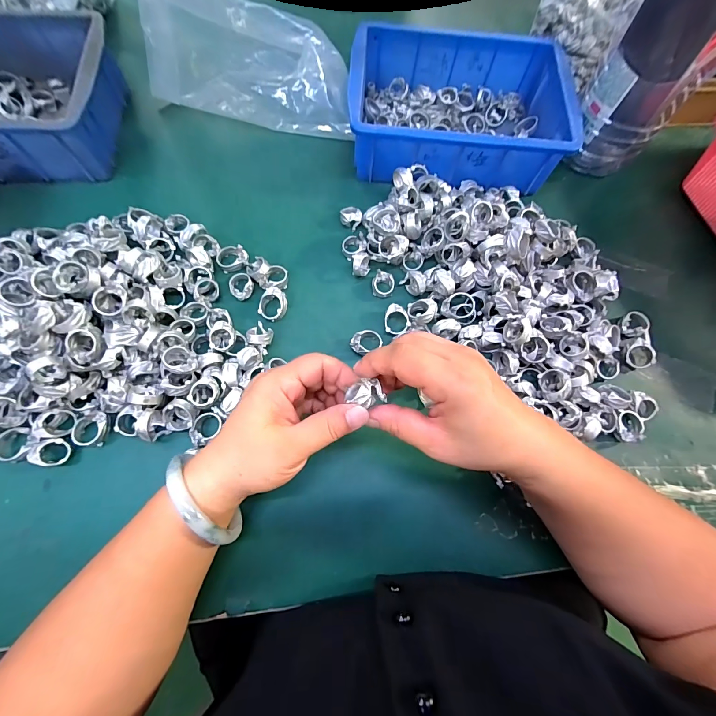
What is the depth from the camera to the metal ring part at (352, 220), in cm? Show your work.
Edge pixels: (353, 207), (353, 231)
Real size across the line of sight: about 2.8 cm
Size in pixels = 231 - 207 = 24 px
Focal length: about 330 px
Depth = focal length * real size / size in pixels = 330 * 2.8 / 24 = 38.5 cm
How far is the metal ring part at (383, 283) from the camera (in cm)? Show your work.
Edge pixels: (381, 270), (381, 298)
Real size across the line of sight: about 2.9 cm
Size in pixels = 298 - 270 = 28 px
Depth = focal length * real size / size in pixels = 330 * 2.9 / 28 = 34.2 cm
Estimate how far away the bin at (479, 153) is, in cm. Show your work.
Edge pixels: (347, 100), (582, 120)
Real size across the line of sight: about 28.4 cm
Size in pixels = sqrt((582 - 347)^2 + (120 - 100)^2) = 236 px
Depth = focal length * real size / size in pixels = 330 * 28.4 / 236 = 39.7 cm
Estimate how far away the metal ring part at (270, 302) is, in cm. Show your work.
Edge pixels: (272, 286), (272, 322)
Real size across the line of sight: about 3.6 cm
Size in pixels = 322 - 286 = 36 px
Depth = focal length * real size / size in pixels = 330 * 3.6 / 36 = 33.0 cm
